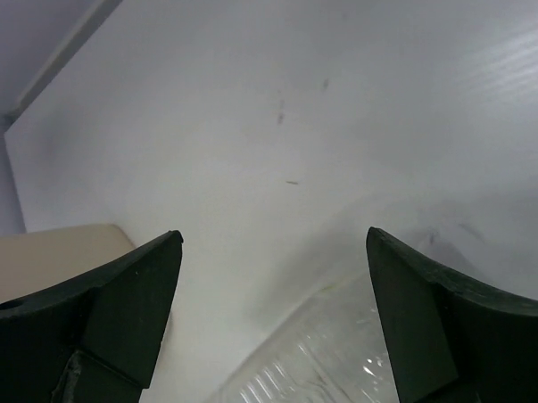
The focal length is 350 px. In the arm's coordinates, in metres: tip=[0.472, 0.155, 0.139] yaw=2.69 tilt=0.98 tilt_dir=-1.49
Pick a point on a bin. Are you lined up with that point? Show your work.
Bin: pixel (53, 251)
Going straight down, the gripper lands at: (378, 209)
Offset right in the image ≈ -0.319 m
Offset up in the image ≈ -0.056 m
Image right, in the arm's axes = (cos(yaw), sin(yaw)) = (cos(2.69), sin(2.69)) = (-0.900, 0.436)
Image up, in the arm's axes = (-sin(yaw), cos(yaw)) = (-0.436, -0.900)
Move = offset right · image right + offset up · image up = -0.319 · (-0.900, 0.436) + (-0.056) · (-0.436, -0.900) = (0.312, -0.089) m
New position = tip + move = (0.472, 0.155) + (0.312, -0.089) = (0.784, 0.066) m
Distance to move = √(0.312² + (-0.089)²) = 0.324 m
Lined up (within 0.02 m)? 0.324 ≥ 0.02, so no
